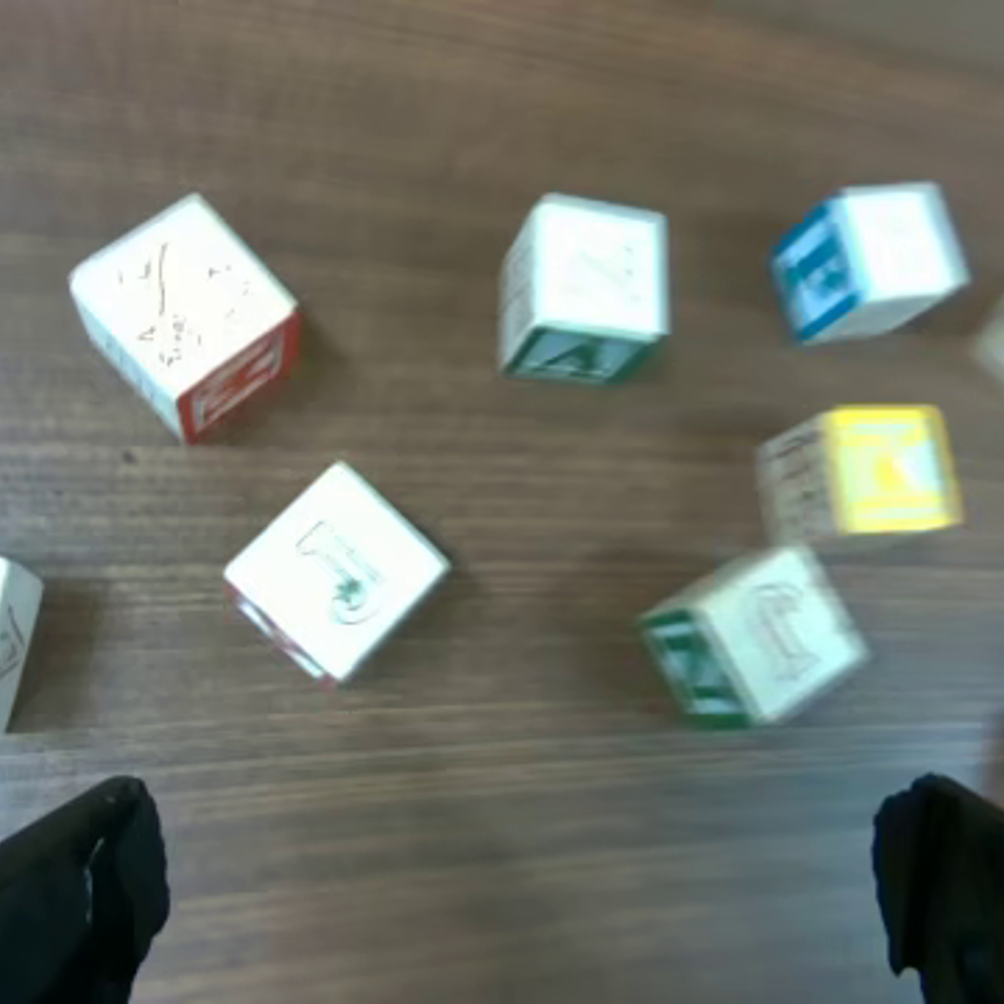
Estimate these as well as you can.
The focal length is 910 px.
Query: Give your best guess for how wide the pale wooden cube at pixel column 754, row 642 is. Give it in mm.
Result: 42 millimetres
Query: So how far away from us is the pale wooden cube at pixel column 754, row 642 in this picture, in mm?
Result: 190 millimetres
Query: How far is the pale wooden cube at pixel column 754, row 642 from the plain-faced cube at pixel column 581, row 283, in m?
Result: 0.086 metres
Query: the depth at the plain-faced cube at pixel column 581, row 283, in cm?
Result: 19.9 centimetres
